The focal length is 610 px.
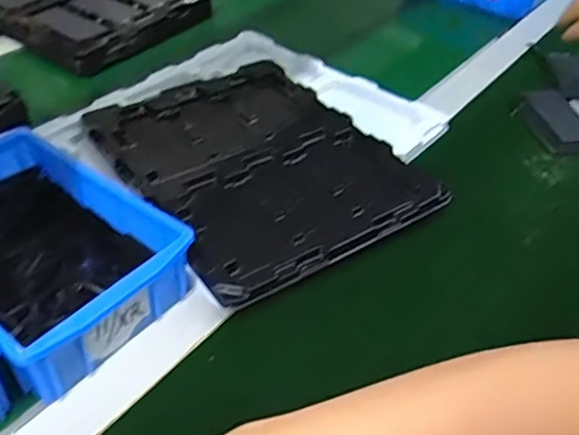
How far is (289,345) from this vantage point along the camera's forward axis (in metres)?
0.66

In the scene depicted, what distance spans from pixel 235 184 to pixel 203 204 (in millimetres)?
40

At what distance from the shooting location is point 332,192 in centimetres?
51.2

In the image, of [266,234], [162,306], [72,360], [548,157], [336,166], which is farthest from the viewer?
[548,157]

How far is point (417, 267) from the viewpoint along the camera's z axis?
566mm

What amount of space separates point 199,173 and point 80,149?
135 millimetres

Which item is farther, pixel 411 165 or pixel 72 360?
pixel 411 165

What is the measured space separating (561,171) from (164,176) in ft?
1.21

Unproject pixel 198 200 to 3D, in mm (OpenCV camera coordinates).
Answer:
(-74, -14, 494)

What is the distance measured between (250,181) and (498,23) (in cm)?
53.4

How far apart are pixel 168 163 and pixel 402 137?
22.5cm

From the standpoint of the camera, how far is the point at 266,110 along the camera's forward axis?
60.4 centimetres

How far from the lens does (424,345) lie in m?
0.59

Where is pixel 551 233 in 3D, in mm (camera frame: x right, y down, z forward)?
(253, 15, 590)

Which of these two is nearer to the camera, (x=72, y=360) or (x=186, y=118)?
(x=72, y=360)

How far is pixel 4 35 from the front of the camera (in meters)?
0.73

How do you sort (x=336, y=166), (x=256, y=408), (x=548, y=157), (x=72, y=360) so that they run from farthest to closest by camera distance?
1. (x=256, y=408)
2. (x=548, y=157)
3. (x=336, y=166)
4. (x=72, y=360)

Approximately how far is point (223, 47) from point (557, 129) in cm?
37.8

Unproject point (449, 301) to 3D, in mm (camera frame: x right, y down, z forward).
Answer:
(146, 77, 560)

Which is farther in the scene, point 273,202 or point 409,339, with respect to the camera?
point 409,339

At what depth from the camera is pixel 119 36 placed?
70.8cm

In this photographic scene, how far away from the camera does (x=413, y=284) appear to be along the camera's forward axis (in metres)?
0.58

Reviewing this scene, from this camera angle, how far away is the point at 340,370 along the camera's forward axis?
64.4cm
